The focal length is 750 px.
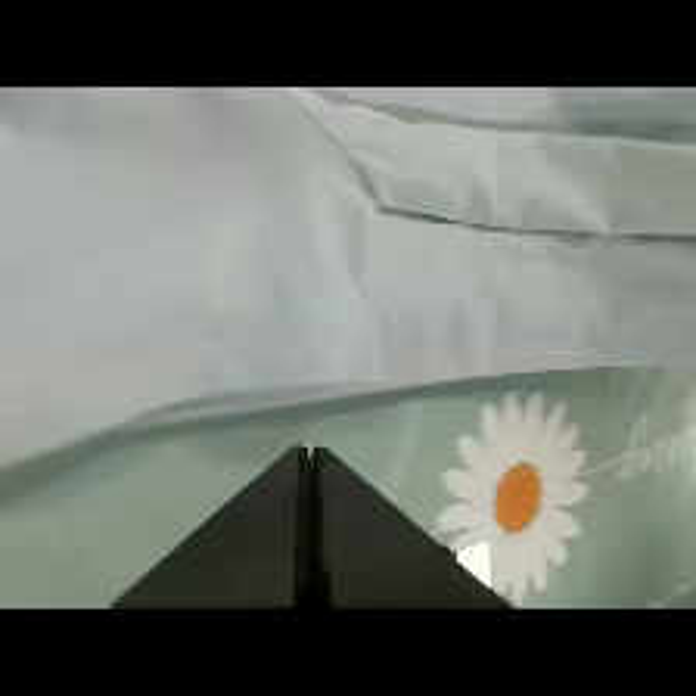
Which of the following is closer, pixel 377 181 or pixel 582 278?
pixel 377 181

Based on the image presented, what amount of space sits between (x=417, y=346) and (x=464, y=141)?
10.9 centimetres

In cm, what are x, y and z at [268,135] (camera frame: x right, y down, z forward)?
(-2.4, -9.7, 32.0)

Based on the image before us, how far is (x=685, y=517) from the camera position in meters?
0.518

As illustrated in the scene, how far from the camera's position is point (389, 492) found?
367 mm

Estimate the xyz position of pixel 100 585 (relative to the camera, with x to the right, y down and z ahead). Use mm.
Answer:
(-86, 87, 287)

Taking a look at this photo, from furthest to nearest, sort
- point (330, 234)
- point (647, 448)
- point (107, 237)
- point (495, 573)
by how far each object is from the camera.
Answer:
point (647, 448), point (495, 573), point (330, 234), point (107, 237)

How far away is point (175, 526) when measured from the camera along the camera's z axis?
0.995 feet

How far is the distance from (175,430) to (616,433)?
0.296 m

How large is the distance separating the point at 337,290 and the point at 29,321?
0.446ft

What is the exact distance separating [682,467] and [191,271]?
382mm

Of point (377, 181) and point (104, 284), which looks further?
point (377, 181)

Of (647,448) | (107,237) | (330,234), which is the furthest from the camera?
(647,448)

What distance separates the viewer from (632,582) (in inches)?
19.17

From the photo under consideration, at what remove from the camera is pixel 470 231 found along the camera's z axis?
0.389 metres

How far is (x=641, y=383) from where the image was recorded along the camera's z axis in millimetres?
481

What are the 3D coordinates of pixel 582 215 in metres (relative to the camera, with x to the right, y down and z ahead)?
(0.152, -0.085, 0.440)

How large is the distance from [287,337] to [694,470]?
0.347 metres

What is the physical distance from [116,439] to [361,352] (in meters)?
0.122

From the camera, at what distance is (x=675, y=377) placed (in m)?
0.502

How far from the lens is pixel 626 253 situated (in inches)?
18.29

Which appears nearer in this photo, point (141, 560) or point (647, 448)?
point (141, 560)

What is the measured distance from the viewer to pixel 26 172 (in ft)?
0.873
